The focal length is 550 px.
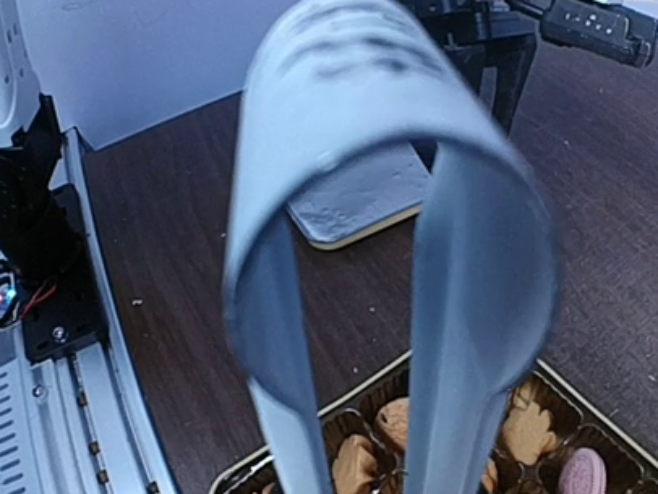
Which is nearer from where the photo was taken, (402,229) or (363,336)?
(363,336)

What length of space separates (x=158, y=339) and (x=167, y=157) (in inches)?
8.45

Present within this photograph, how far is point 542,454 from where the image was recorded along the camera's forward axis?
254 mm

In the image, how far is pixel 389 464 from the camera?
263 millimetres

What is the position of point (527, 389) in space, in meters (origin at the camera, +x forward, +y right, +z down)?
(0.282, 0.107, 0.080)

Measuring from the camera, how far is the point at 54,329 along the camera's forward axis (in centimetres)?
38.2

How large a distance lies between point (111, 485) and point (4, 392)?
0.12 meters

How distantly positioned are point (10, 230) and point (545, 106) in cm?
49.2

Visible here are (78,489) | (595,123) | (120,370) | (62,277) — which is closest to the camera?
(78,489)

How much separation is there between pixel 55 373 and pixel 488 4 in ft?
1.22

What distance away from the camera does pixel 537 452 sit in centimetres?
25.6

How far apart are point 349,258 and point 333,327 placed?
0.204 ft

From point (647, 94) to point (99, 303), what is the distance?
22.37 inches

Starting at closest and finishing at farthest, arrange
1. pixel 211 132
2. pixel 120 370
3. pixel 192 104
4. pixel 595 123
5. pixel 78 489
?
pixel 78 489
pixel 120 370
pixel 595 123
pixel 211 132
pixel 192 104

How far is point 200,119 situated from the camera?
1.856ft

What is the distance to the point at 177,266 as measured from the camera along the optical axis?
1.397ft

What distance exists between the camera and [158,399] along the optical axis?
34.8 centimetres

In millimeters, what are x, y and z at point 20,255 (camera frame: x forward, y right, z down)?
(380, -238, 10)

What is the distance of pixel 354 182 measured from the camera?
464 mm

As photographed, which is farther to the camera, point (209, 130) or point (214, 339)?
point (209, 130)

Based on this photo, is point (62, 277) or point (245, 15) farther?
point (245, 15)

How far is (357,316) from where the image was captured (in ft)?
1.23

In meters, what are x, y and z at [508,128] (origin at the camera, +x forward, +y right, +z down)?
(0.305, 0.105, -0.069)
